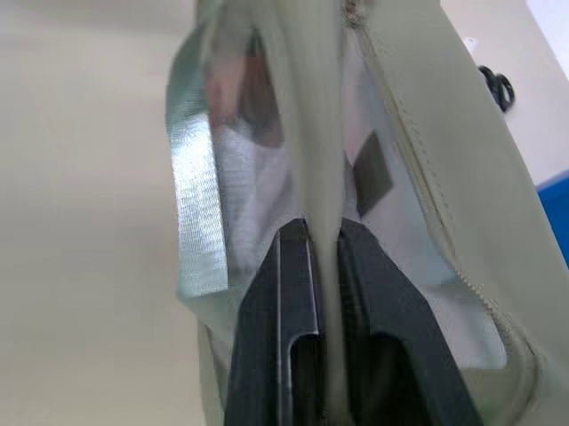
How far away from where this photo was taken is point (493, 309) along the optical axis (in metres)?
0.087

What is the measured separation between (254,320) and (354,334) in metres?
0.018

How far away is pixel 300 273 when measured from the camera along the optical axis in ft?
0.222

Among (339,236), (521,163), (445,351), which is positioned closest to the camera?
(445,351)

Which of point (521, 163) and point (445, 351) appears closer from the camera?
point (445, 351)

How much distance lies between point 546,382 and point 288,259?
0.215 feet

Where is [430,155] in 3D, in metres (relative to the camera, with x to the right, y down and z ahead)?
(0.045, -0.017, 0.104)

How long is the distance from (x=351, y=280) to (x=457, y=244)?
0.141ft

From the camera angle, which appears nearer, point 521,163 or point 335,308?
point 335,308

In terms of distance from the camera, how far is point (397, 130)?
0.110 m

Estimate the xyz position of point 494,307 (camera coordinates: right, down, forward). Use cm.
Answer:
(5.3, 2.4, 8.7)

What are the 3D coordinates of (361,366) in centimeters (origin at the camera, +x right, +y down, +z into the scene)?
(1.4, 2.7, 6.1)

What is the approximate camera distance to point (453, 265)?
90 millimetres

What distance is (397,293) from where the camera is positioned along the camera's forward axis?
6.4cm

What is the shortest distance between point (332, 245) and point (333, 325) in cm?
1.7

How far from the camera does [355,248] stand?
72 millimetres

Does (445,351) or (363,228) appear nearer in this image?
(445,351)

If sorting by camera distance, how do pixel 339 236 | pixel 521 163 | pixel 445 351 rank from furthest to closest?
pixel 521 163
pixel 339 236
pixel 445 351

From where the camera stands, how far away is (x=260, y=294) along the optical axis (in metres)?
0.065

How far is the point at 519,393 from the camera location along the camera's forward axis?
0.078 metres

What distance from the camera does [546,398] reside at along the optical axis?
77mm

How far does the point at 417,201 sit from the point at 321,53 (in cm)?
5.0
